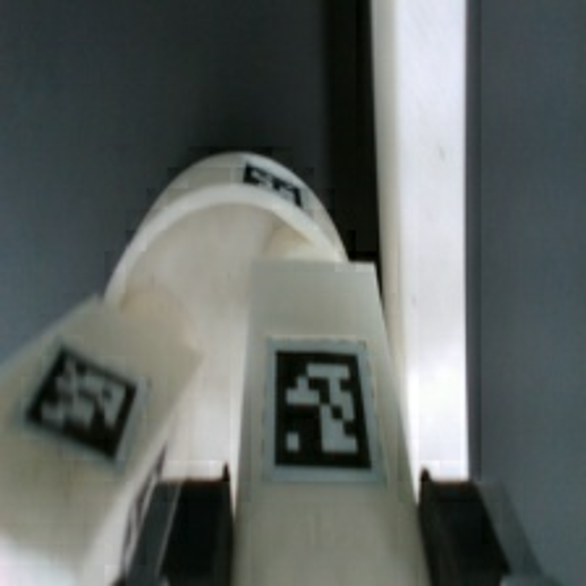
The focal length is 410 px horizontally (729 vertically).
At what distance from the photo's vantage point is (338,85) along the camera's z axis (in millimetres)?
152

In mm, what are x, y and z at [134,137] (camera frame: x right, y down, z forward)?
(-59, -31, 151)

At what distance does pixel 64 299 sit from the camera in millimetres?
161

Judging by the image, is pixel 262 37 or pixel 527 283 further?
pixel 527 283

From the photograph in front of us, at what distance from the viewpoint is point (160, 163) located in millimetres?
153

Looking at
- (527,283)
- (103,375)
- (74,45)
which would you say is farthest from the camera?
(527,283)

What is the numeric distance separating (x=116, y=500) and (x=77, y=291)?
8.7 cm

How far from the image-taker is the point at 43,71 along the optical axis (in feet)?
0.477

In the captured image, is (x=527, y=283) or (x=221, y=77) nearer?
(x=221, y=77)

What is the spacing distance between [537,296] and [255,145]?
0.401 feet

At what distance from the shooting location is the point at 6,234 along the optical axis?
15.5 cm

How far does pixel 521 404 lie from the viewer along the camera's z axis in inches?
7.20

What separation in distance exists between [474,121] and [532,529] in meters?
0.116

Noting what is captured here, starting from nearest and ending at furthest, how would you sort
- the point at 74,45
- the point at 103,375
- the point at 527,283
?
the point at 103,375 → the point at 74,45 → the point at 527,283

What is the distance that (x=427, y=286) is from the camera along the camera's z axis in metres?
0.137

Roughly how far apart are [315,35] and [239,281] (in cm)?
5.8

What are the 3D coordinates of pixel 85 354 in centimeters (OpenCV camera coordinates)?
(-5.8, 1.0, 11.3)

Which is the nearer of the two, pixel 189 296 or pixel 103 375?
pixel 103 375

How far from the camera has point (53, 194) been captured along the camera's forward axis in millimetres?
153

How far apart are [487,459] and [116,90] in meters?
0.176

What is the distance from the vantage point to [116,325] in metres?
0.125

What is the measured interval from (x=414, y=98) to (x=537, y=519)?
0.140 m

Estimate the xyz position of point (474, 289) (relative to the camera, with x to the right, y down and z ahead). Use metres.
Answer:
(0.073, 0.000, 0.171)
